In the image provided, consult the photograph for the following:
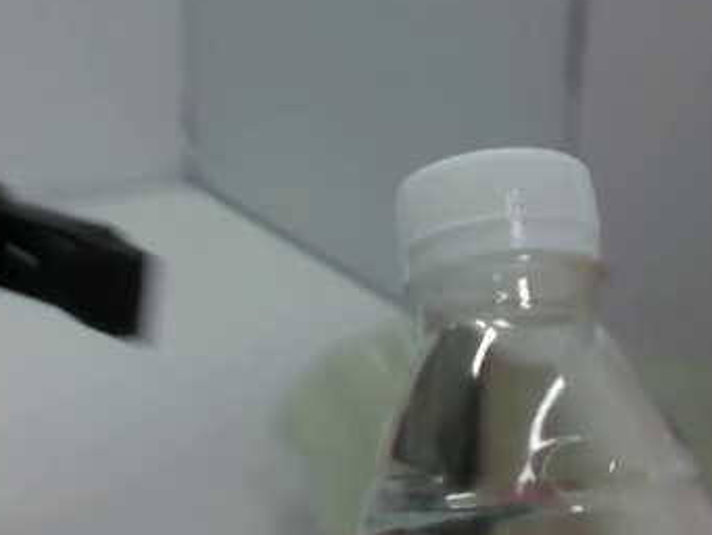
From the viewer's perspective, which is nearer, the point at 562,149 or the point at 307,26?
the point at 562,149

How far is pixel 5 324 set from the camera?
28.58 inches

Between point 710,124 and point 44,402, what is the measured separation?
34.9 cm

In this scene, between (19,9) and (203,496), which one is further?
(19,9)

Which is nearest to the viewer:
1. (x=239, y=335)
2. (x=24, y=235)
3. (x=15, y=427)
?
(x=24, y=235)

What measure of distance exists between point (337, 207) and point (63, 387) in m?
0.232

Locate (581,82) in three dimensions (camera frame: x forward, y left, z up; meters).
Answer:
(0.621, -0.109, 0.090)

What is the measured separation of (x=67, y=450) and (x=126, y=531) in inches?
2.93

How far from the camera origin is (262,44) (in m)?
0.847

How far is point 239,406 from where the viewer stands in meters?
0.653

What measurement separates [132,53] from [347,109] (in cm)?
21.5

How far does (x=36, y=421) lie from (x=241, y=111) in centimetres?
33.0

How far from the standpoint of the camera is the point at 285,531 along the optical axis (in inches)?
21.83

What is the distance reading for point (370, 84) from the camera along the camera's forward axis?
2.486ft

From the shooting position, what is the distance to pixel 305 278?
0.813 m

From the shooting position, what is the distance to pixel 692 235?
1.932ft

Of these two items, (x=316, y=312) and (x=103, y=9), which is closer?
(x=316, y=312)

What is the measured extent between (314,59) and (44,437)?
312 mm

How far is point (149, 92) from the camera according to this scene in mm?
932

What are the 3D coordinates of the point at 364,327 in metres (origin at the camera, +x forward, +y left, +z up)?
(0.751, -0.005, -0.035)

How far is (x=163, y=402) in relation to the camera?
65.3 centimetres

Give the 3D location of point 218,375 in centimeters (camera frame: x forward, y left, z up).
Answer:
(68.4, 7.4, -5.8)

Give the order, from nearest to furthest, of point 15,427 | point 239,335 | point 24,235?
point 24,235 → point 15,427 → point 239,335
